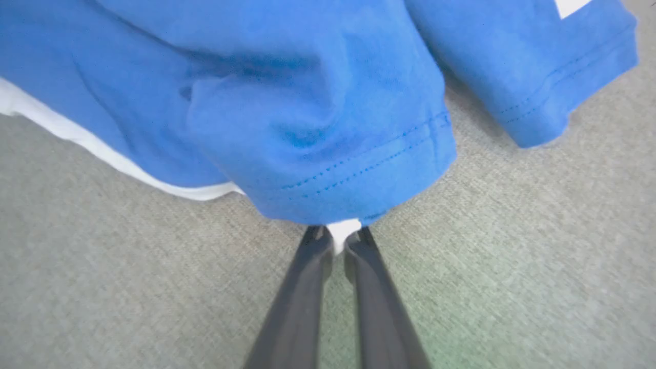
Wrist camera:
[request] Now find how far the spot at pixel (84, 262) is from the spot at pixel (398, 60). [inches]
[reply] Around 6in.
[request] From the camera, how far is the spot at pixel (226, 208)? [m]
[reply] 0.10m.
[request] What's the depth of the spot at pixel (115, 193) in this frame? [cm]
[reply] That's 10cm.
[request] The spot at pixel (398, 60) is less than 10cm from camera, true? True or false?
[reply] True
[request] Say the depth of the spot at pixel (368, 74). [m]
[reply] Around 0.07m.
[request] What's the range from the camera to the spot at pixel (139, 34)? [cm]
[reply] 9cm.
